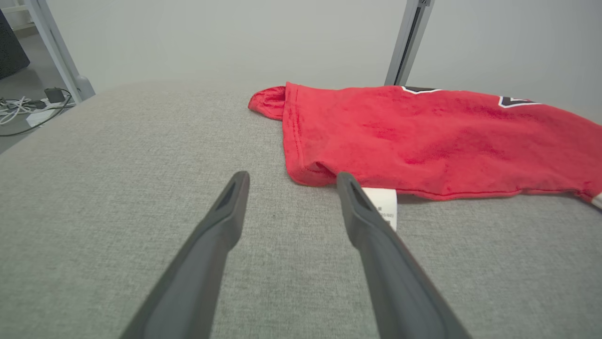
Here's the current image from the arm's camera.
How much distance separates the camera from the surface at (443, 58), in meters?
about 0.644 meters
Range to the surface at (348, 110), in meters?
about 0.251 meters
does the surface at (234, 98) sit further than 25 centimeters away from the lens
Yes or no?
yes
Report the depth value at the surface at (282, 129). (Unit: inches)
about 10.3 inches
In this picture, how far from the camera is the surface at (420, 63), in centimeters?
about 66.0 centimeters
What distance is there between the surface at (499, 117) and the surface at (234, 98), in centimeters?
about 31.5 centimeters
